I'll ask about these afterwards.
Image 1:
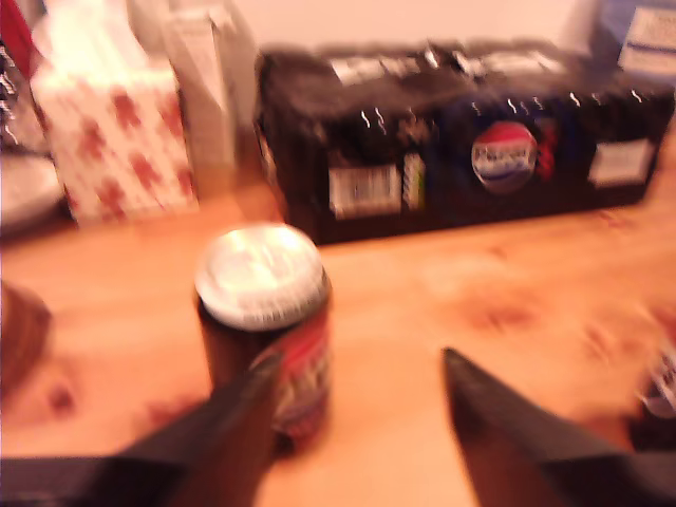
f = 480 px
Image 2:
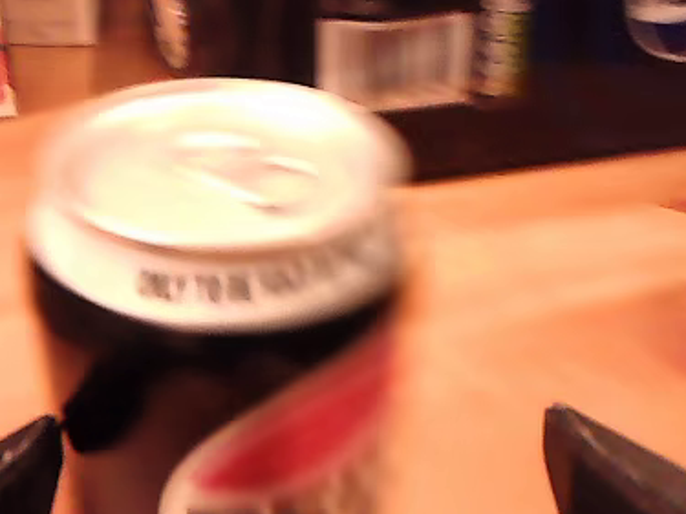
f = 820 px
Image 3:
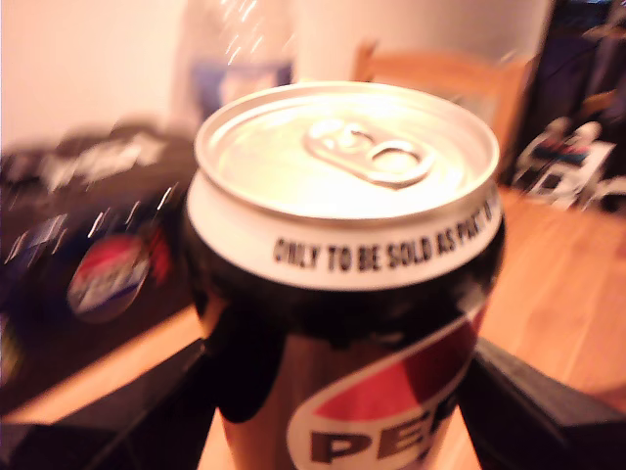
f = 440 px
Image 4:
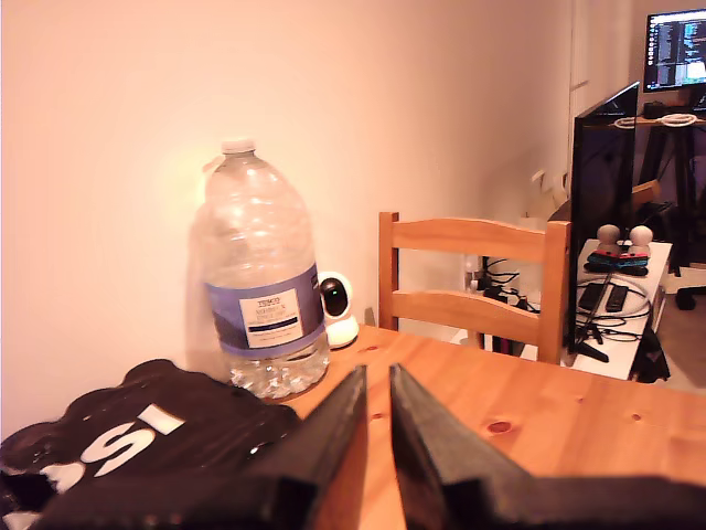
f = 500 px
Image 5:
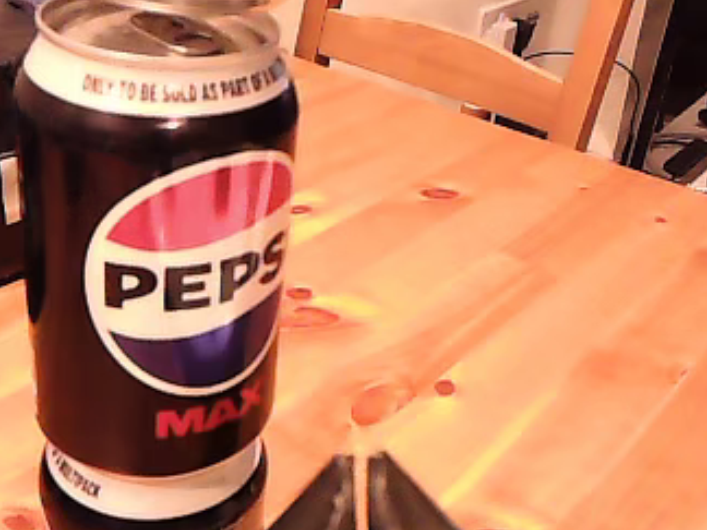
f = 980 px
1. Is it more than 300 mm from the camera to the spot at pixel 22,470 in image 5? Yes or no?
yes
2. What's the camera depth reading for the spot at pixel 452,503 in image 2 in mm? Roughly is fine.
217 mm
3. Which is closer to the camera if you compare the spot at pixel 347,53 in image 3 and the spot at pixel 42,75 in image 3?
the spot at pixel 42,75 in image 3
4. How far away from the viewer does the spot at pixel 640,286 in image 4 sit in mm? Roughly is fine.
1634 mm
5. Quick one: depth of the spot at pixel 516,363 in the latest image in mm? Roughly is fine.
524 mm
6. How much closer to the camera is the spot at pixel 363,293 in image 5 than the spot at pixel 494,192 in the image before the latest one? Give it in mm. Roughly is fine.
1038 mm
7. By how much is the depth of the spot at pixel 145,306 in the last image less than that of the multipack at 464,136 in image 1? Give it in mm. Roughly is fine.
197 mm
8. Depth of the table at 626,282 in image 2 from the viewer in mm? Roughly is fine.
305 mm
